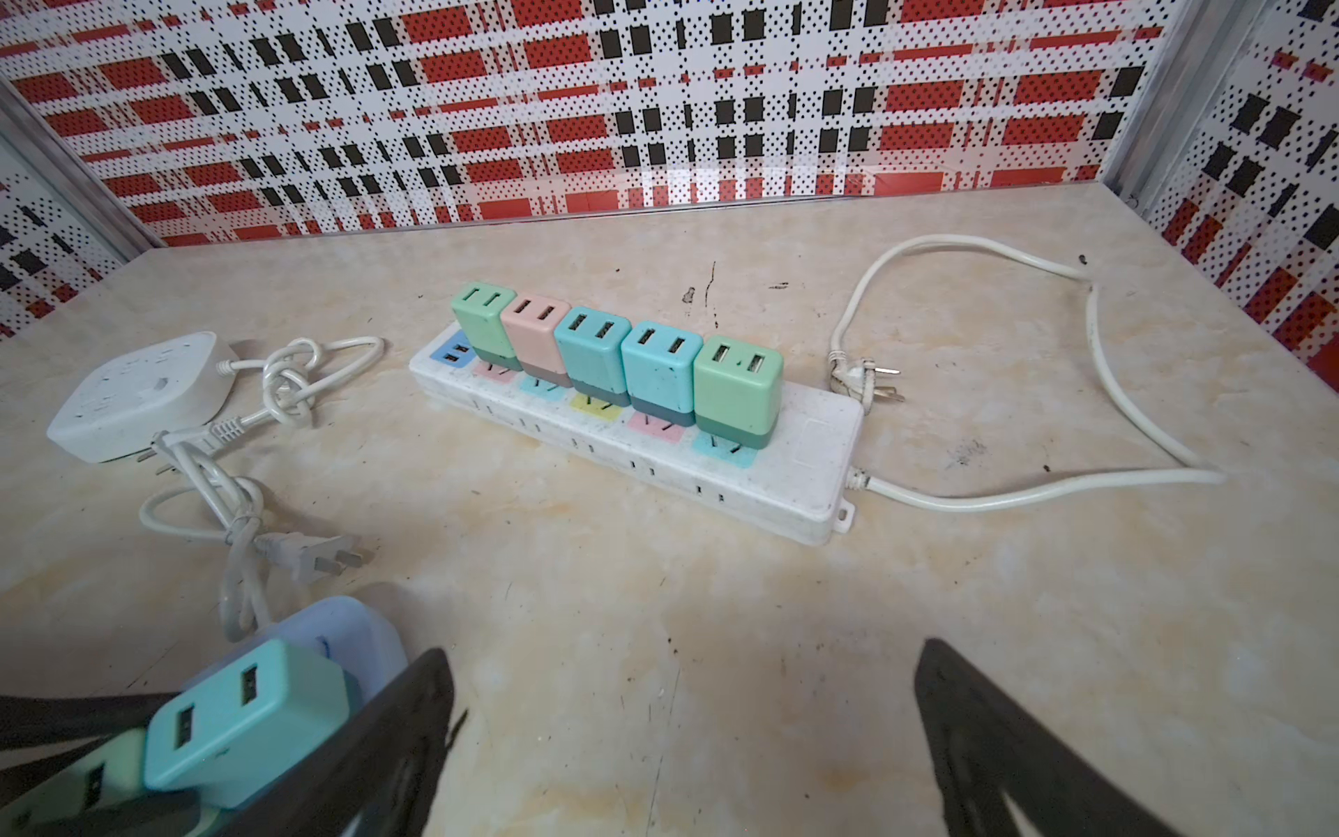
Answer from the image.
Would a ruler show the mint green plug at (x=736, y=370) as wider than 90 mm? Nope
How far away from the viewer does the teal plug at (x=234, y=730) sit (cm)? Roughly 14.5 cm
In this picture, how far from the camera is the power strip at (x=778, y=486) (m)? Roughly 0.232 m
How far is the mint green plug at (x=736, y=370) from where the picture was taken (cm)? Roughly 22.2 cm
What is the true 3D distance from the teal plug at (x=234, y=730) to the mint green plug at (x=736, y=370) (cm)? Roughly 21.4 cm
